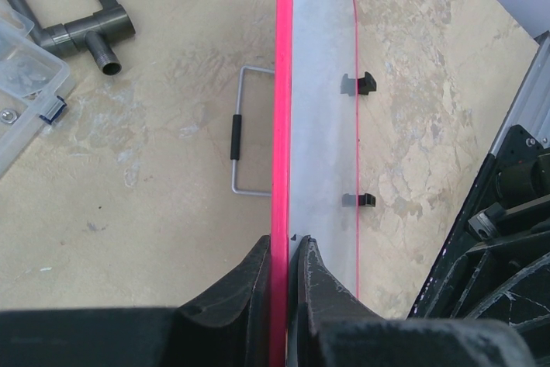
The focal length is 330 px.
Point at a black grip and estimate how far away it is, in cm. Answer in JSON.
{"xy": [235, 154], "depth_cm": 37.8}
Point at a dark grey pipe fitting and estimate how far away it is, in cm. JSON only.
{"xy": [63, 39], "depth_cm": 31.8}
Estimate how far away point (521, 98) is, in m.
0.540
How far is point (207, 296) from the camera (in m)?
0.082
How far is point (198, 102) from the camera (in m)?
0.376
